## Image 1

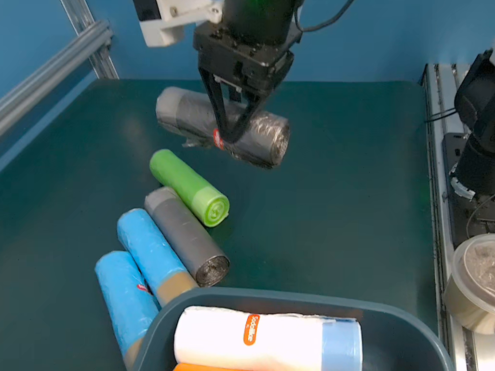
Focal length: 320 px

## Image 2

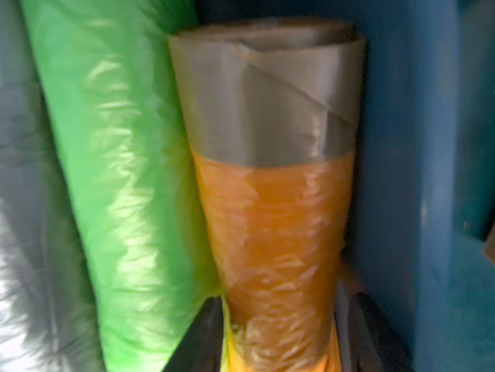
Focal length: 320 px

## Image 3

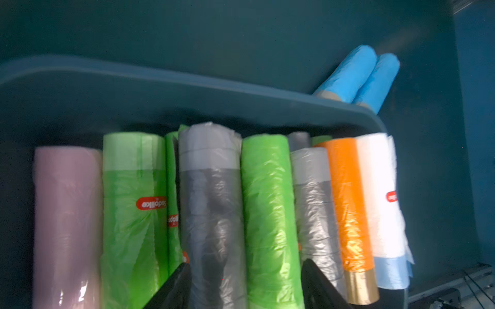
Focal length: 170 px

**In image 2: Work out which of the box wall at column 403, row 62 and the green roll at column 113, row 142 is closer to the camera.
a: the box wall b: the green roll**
a

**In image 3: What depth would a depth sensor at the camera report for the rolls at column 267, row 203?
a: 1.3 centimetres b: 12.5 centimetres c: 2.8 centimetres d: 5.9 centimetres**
b

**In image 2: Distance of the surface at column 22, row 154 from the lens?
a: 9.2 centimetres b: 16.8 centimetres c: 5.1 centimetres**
a

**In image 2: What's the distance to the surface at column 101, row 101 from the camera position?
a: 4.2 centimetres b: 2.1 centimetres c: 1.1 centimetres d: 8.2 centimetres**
d

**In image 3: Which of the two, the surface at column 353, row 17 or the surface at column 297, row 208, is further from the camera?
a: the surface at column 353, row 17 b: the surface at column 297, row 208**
a

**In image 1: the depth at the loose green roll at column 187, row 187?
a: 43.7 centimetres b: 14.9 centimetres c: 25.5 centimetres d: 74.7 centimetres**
a

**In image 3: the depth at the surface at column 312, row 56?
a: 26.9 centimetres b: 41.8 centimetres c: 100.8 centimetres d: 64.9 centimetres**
a

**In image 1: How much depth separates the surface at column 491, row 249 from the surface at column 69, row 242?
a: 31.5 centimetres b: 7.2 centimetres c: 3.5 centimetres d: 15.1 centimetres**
d

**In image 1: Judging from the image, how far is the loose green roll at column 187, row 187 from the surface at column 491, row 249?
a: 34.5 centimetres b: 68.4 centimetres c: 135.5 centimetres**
a

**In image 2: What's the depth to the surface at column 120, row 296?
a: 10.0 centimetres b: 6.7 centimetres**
a

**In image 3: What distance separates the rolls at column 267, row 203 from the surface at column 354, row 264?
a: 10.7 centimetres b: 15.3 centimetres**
a

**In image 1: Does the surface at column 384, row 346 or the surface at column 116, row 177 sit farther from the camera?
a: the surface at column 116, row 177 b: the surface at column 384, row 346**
a

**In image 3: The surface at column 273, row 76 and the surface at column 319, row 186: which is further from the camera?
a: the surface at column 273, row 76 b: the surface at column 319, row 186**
a

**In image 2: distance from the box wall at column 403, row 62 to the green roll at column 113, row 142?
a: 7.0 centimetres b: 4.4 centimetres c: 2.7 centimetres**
a

